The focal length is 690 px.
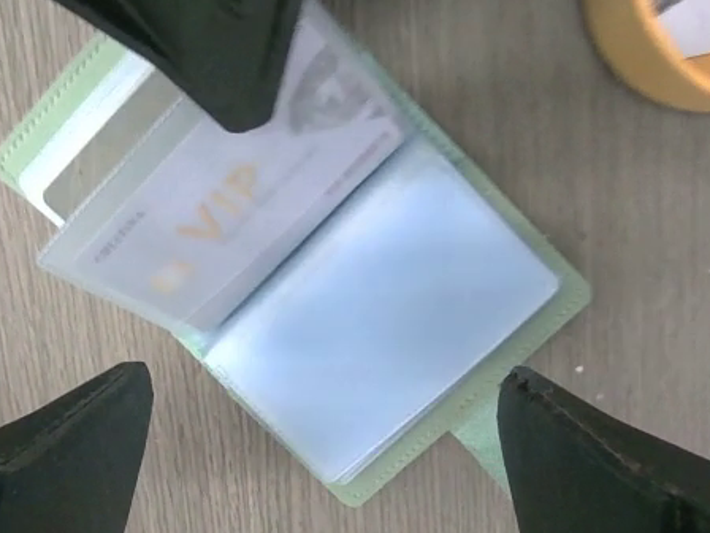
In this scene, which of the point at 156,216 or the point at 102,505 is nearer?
the point at 102,505

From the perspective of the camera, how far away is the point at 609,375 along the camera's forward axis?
0.22 metres

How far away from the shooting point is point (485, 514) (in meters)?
0.23

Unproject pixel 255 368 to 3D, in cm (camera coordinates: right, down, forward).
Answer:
(-3.0, 3.1, 20.6)

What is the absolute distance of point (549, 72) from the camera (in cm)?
20.7

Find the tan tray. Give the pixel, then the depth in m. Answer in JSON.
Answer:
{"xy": [683, 75], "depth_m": 0.165}

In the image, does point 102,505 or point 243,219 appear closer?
point 102,505

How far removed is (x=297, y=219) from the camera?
0.648 feet

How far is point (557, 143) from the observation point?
0.690 feet

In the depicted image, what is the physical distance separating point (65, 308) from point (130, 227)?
62 millimetres

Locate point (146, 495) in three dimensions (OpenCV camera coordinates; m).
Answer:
(-0.071, 0.078, 0.229)

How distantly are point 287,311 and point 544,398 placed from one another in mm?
100

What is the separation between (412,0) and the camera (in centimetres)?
20.4

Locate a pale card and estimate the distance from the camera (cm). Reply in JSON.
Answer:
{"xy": [225, 218], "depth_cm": 18.5}

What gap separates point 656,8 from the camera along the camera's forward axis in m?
0.19

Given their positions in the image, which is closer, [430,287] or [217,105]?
[217,105]

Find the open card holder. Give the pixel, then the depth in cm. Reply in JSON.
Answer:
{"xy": [400, 306], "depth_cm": 20.3}

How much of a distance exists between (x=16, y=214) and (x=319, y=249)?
0.321 ft

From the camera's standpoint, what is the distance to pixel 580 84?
20.7 centimetres

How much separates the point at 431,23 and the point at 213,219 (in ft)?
0.28
